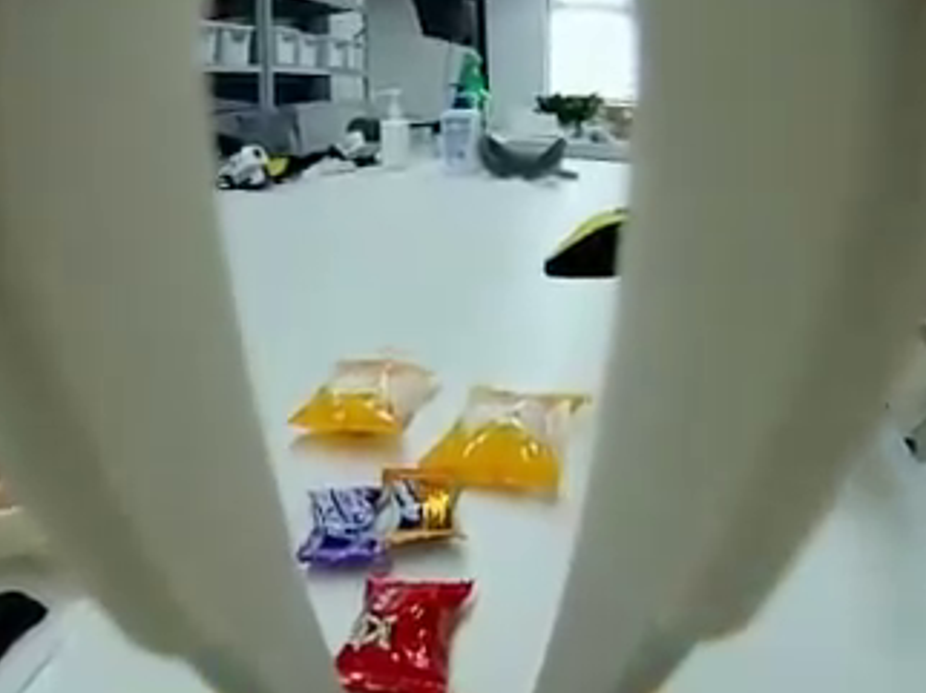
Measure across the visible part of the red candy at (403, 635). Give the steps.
Real span: about 2.4 cm
Edges: (357, 624), (449, 646)
Span in the image = sqrt((449 - 357)^2 + (646 - 624)^2) = 95 px
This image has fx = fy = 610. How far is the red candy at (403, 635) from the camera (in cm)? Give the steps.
Depth = focal length * real span / span in the image = 610 * 2.4 / 95 = 15.4 cm
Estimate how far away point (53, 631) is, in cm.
14.9
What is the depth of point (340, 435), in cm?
25.0
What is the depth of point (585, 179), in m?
1.117
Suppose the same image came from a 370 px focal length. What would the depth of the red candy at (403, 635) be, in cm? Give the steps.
Depth = focal length * real span / span in the image = 370 * 2.4 / 95 = 9.3 cm
